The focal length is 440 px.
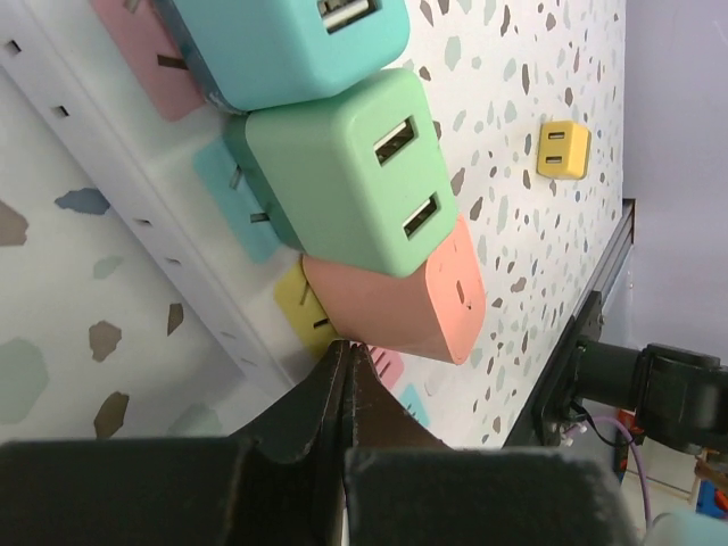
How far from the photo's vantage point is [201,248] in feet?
0.349

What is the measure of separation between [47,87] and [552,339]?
1.465 ft

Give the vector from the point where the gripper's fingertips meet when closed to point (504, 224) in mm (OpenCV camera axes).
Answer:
(102, -61, 165)

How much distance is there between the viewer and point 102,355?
121 mm

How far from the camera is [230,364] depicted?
0.505ft

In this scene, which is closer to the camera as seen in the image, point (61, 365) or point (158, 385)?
point (61, 365)

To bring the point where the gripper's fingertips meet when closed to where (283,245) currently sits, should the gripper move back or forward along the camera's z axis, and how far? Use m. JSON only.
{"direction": "back", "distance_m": 0.023}

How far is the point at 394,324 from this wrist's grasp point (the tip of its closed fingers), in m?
0.028

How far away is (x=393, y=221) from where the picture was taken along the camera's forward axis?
0.092 m

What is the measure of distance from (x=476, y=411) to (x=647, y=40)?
48.4cm

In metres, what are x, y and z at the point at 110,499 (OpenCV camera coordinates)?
(-0.018, 0.015, 0.030)

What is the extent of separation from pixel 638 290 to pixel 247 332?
0.751m

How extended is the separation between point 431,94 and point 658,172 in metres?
0.516

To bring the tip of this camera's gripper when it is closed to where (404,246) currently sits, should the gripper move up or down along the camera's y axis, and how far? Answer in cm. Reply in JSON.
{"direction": "up", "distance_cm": 3.1}

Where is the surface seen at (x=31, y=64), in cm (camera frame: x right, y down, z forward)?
(-6.7, -4.2, 8.6)

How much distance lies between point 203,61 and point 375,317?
7.7cm

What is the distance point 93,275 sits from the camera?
0.116 metres

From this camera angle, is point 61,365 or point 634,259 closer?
point 61,365

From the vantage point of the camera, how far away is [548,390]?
42.7 cm

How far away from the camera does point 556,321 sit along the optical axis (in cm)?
44.7

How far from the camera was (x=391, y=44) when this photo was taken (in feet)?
0.287

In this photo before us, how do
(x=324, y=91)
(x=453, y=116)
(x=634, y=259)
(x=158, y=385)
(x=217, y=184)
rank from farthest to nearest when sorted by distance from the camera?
(x=634, y=259), (x=453, y=116), (x=158, y=385), (x=217, y=184), (x=324, y=91)

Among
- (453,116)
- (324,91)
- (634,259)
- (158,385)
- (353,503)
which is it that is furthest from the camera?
(634,259)

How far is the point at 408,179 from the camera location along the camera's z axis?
0.093m

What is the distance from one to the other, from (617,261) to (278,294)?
0.600 m

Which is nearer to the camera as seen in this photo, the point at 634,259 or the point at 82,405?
the point at 82,405

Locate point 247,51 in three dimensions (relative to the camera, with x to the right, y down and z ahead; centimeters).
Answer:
(-2.2, -4.0, 7.9)
